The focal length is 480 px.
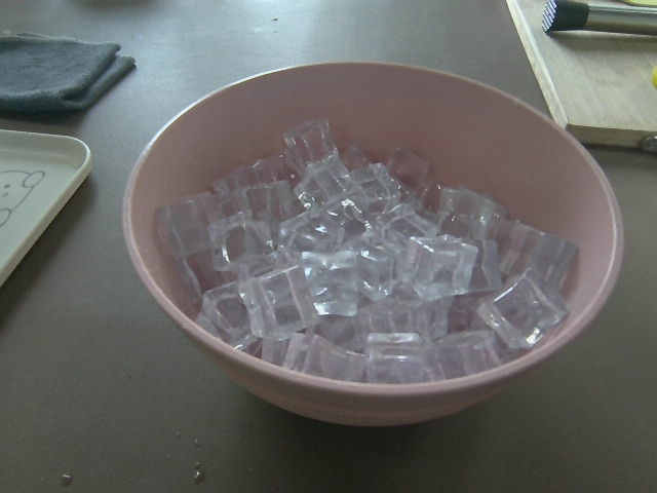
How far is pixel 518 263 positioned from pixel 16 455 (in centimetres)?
24.3

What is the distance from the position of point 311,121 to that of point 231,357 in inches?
6.67

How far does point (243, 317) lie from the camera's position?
0.634 ft

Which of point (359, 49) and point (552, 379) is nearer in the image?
point (552, 379)

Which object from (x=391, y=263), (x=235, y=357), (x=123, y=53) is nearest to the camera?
(x=235, y=357)

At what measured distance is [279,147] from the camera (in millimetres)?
272

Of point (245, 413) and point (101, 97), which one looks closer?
point (245, 413)

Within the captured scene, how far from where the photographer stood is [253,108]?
258 millimetres

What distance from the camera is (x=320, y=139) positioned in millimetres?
270

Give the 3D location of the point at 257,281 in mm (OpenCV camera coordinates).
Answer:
(-29, 13, 192)

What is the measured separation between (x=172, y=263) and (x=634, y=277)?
270 millimetres

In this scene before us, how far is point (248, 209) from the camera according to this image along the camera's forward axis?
0.773ft

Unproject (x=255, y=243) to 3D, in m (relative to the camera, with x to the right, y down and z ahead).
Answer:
(-0.034, -0.003, 0.222)

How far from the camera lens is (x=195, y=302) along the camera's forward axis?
218 millimetres

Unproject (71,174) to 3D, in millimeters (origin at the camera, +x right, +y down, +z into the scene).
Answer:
(-188, -55, 349)

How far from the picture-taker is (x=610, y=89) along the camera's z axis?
0.41m

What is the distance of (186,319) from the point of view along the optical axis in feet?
0.49

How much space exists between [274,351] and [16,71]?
42.3 cm

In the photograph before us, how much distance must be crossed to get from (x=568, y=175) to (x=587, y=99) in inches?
9.02

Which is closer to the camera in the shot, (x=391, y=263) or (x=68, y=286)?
(x=391, y=263)

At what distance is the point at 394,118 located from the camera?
27.7 cm

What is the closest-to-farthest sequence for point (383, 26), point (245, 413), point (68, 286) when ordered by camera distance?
point (245, 413)
point (68, 286)
point (383, 26)

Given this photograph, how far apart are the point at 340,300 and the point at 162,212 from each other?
8.8cm
